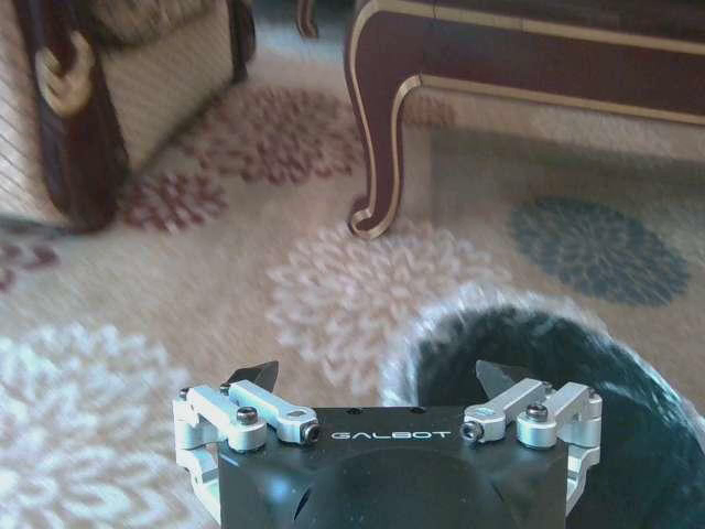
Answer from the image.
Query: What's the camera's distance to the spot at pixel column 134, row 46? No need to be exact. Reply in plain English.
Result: Measured from the camera, the spot at pixel column 134, row 46 is 81 centimeters away.
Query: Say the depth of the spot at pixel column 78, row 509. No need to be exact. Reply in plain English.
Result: The z-distance from the camera to the spot at pixel column 78, row 509 is 47 centimeters.
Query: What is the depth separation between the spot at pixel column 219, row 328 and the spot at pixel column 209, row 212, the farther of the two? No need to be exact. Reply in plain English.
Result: The difference in camera distance, the spot at pixel column 209, row 212 minus the spot at pixel column 219, row 328, is 22 centimeters.
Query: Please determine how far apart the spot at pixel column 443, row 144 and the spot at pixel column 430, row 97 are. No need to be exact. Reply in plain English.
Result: The vector from the spot at pixel column 443, row 144 to the spot at pixel column 430, row 97 has a length of 37 centimeters.
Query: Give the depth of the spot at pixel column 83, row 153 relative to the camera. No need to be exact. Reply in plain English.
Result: The depth of the spot at pixel column 83, row 153 is 70 centimeters.
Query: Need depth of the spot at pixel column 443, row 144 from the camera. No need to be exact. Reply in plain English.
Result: The estimated depth of the spot at pixel column 443, row 144 from the camera is 124 centimeters.
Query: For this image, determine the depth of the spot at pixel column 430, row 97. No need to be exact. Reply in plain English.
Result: The distance between the lens and the spot at pixel column 430, row 97 is 151 centimeters.
